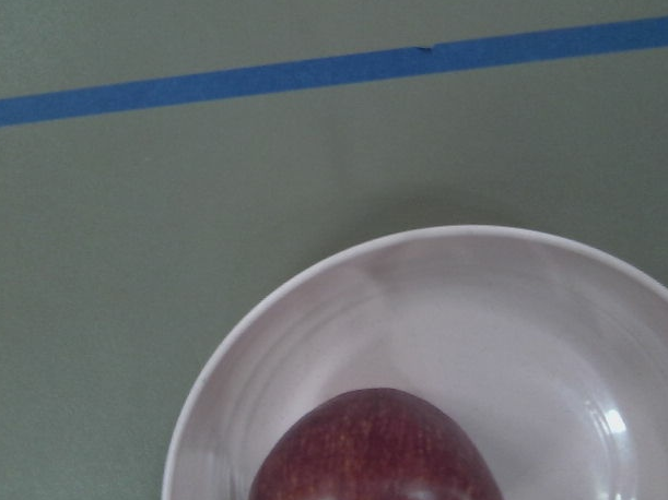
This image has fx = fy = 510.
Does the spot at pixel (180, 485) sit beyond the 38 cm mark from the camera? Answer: nope
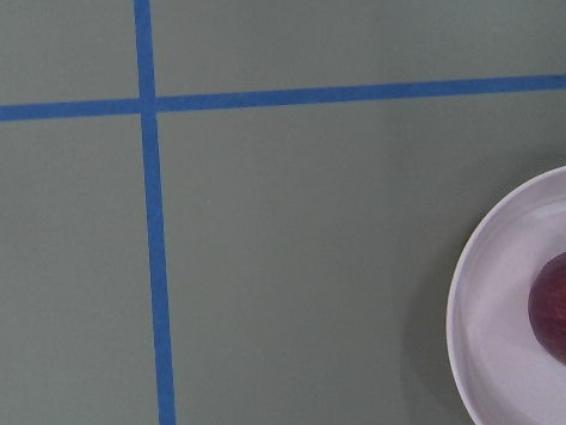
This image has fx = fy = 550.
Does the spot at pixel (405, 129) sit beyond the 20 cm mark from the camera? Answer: yep
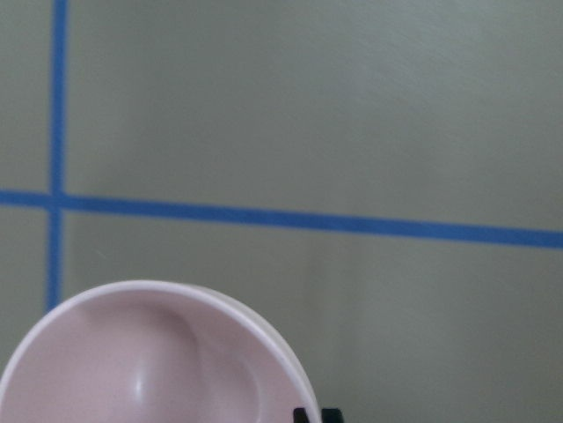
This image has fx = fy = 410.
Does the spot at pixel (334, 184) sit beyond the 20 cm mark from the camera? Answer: yep
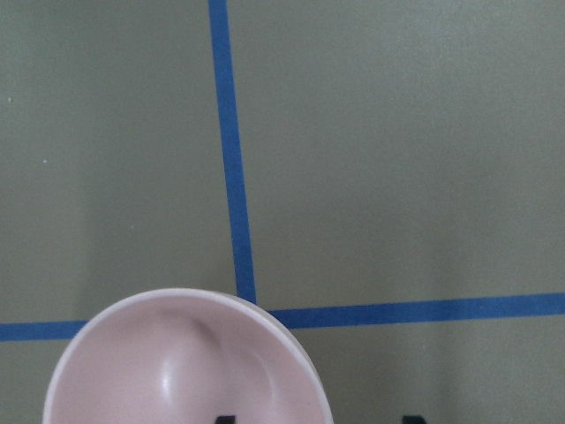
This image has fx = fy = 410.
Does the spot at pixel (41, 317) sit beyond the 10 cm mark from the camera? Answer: yep
